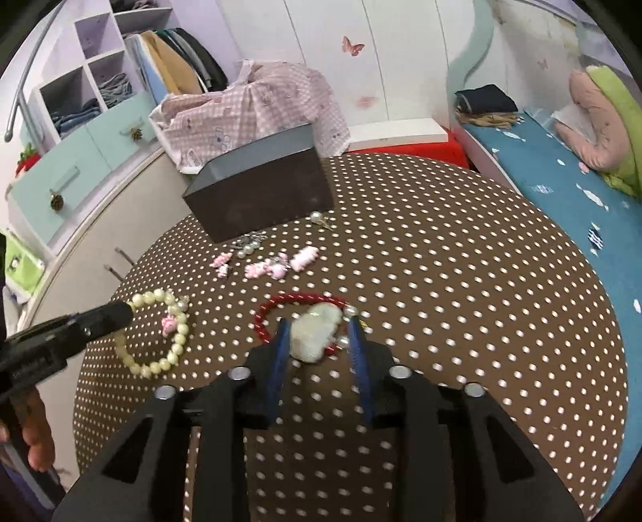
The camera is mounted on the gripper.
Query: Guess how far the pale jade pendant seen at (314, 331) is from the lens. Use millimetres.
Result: 146 millimetres.
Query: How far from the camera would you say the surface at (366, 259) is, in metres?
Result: 0.187 metres.
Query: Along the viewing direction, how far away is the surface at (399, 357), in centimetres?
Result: 13.1 centimetres.
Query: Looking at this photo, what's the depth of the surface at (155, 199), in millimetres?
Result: 754 millimetres.
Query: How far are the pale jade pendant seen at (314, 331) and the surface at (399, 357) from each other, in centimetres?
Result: 5.3 centimetres.
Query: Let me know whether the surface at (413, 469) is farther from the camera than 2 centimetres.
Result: Yep.
